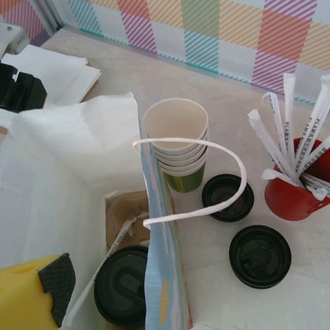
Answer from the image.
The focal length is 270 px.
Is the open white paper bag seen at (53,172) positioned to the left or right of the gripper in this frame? left
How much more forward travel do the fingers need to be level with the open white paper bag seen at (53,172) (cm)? 20.4 cm
